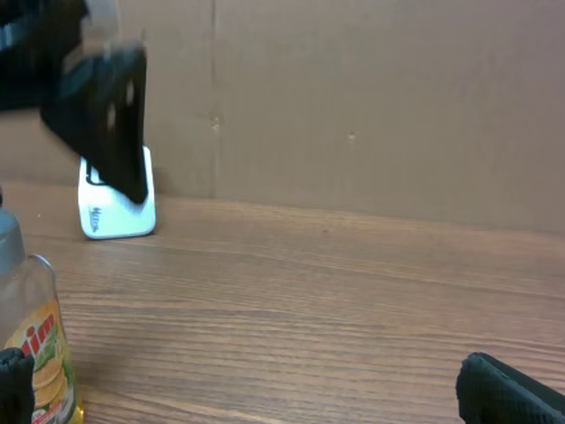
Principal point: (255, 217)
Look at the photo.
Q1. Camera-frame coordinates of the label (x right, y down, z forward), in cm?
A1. (-11.9, 6.5, 23.0)

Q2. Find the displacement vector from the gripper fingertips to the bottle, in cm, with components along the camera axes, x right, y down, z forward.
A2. (-12.8, 0.9, 11.9)

